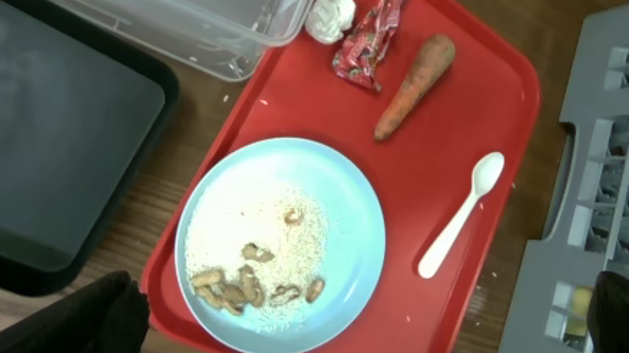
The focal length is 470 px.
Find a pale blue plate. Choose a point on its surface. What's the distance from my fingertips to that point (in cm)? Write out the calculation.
Where the fingertips would meet: pixel (363, 296), depth ≈ 9.5 cm
Pale blue plate: pixel (291, 159), depth ≈ 41.7 cm
Ahead = object depth - fingertip depth = 41.7 - 9.5 = 32.2 cm
Right of the fingertips ≈ -6.8 cm
Down from the fingertips ≈ -0.9 cm
Straight-line distance = √(ahead² + right² + down²) = √(32.2² + (-6.8)² + (-0.9)²) = 32.9 cm
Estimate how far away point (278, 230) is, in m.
0.41
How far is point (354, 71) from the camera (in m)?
0.45
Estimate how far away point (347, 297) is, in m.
0.43
